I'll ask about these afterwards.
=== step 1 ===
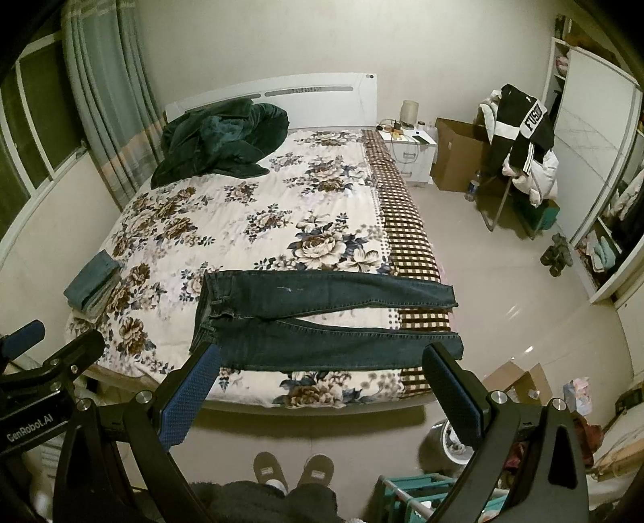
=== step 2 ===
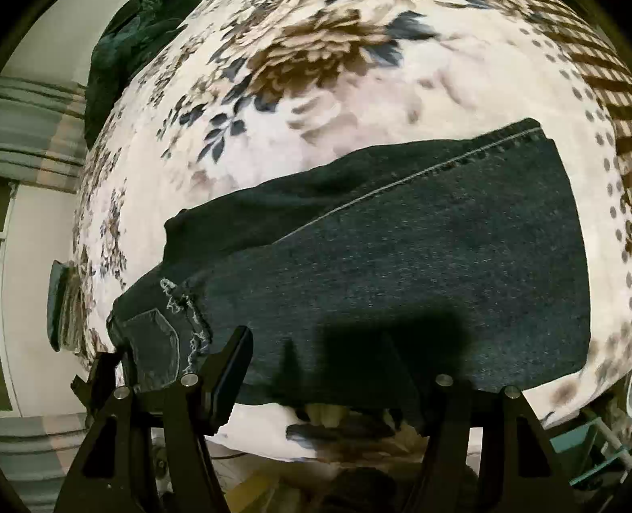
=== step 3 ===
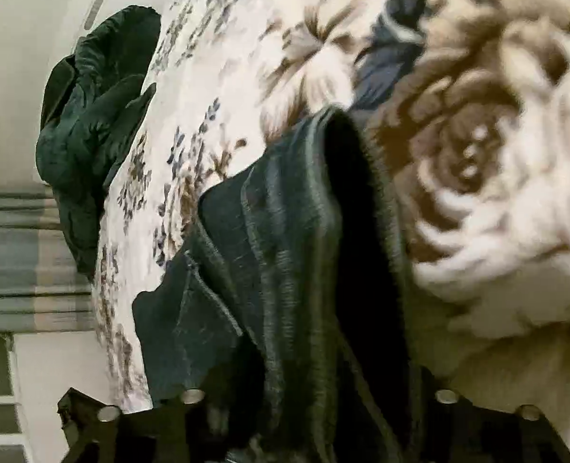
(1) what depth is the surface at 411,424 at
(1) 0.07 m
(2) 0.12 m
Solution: 1
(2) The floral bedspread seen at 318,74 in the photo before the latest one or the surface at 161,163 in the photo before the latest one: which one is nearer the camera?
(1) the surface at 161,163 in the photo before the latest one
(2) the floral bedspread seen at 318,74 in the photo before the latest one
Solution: 2
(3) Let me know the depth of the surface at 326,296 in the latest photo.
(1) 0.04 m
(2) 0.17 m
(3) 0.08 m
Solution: 3
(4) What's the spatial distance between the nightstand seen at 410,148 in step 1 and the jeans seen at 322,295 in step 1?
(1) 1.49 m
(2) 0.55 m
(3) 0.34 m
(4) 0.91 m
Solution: 1
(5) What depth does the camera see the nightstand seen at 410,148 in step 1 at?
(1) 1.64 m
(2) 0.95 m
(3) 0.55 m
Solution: 1
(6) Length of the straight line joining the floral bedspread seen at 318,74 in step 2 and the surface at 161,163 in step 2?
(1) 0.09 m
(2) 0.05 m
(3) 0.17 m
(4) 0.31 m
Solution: 4
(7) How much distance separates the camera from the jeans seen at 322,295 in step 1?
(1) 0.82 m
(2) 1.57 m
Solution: 1
